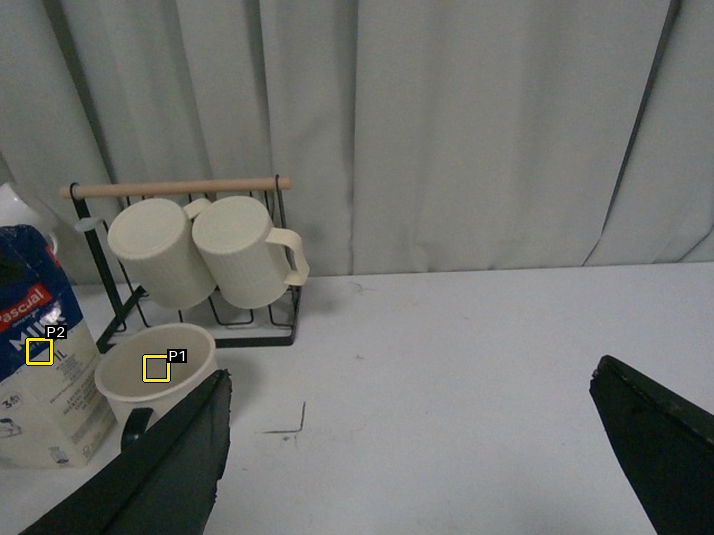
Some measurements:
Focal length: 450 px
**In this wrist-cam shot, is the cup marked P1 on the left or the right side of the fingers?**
The cup marked P1? left.

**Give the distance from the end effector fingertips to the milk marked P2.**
My estimate: 341 mm.

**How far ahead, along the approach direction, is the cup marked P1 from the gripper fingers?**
237 mm more.

